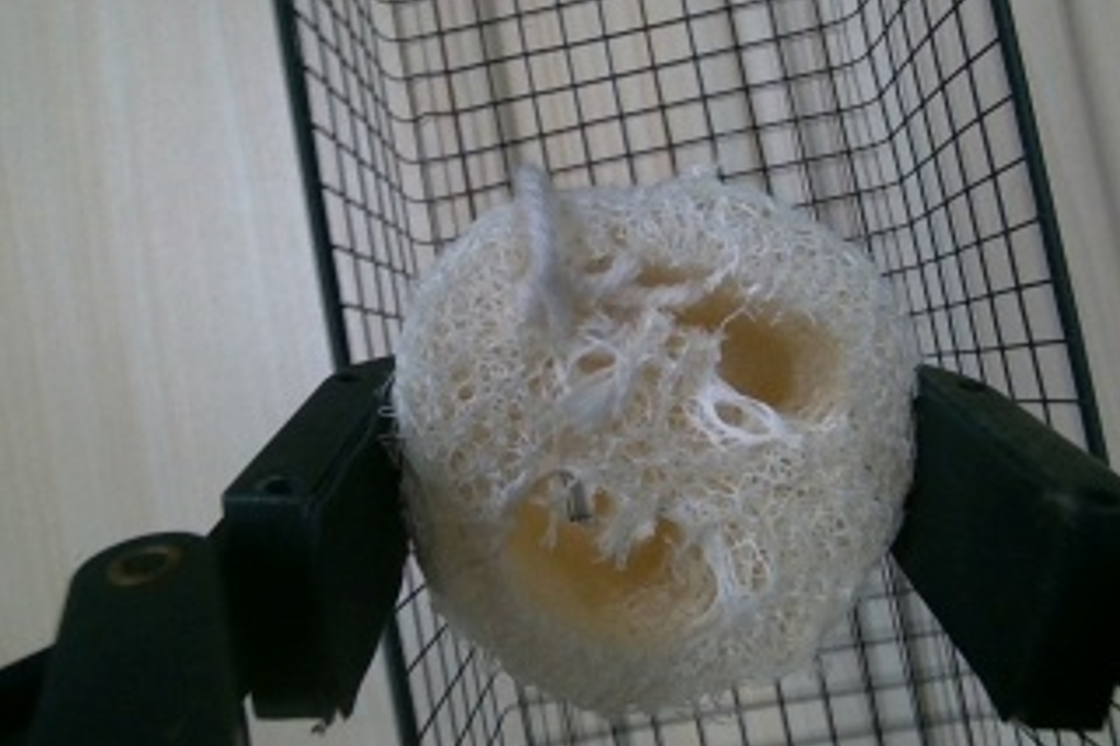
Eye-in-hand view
Give three numbers, x, y, z, in mm: the position of the loofah relative to the camera, with axes x right, y down, z forward. (7, 3, 70)
